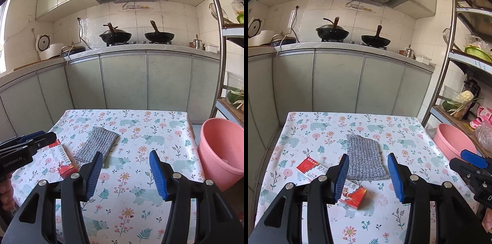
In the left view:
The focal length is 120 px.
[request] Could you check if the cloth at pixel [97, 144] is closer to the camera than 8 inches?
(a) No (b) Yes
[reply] a
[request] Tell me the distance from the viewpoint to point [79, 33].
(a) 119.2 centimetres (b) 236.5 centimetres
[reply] a
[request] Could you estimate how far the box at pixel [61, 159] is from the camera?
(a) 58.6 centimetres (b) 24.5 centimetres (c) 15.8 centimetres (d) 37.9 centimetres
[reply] b
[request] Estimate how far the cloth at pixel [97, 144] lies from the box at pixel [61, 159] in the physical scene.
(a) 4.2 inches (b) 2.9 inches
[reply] a
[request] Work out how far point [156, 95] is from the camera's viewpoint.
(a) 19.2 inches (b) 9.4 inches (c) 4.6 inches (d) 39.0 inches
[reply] d
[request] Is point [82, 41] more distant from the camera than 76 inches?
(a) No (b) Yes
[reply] a
